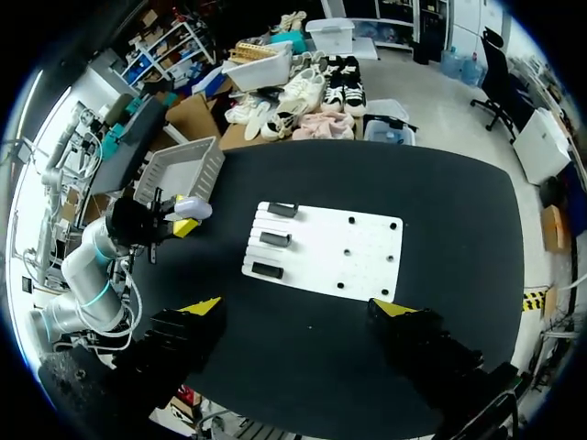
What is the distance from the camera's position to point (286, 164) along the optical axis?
1.451ft

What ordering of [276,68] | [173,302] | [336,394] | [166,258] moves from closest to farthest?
[336,394] → [173,302] → [166,258] → [276,68]

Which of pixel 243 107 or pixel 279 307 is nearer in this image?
pixel 279 307

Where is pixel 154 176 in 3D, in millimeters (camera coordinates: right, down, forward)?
(-533, -201, 557)

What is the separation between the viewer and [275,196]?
0.423 m

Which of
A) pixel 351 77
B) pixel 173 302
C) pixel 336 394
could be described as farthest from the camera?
pixel 351 77

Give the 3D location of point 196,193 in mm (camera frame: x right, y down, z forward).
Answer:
(-247, -89, 423)

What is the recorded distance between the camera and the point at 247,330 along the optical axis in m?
0.353

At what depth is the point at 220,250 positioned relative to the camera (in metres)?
0.421

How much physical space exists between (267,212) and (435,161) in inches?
16.08

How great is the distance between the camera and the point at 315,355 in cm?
30.8

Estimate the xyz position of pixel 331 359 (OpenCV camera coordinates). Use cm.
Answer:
(6.3, 24.2, 29.8)

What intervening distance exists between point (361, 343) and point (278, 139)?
81.0cm

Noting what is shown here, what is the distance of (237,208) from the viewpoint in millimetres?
443

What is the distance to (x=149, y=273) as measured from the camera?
47.5cm

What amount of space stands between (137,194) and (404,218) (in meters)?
0.798

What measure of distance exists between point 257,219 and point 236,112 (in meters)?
0.795

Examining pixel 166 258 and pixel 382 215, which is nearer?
pixel 382 215

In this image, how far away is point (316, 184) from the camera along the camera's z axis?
0.405 metres

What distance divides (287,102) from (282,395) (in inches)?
38.92

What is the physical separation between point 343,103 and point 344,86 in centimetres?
9.0

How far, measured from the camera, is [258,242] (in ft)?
1.290

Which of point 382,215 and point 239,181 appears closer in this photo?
point 382,215
